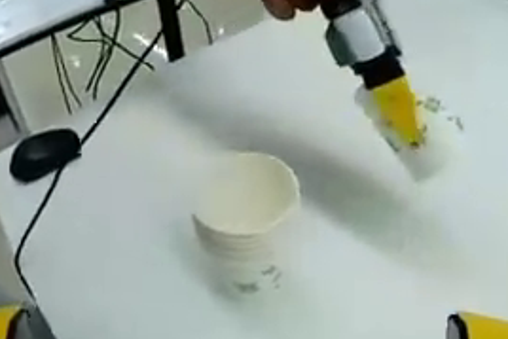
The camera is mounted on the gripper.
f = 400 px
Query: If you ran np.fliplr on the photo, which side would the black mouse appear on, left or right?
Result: Right.
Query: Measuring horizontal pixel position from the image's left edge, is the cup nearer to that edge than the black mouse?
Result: No.
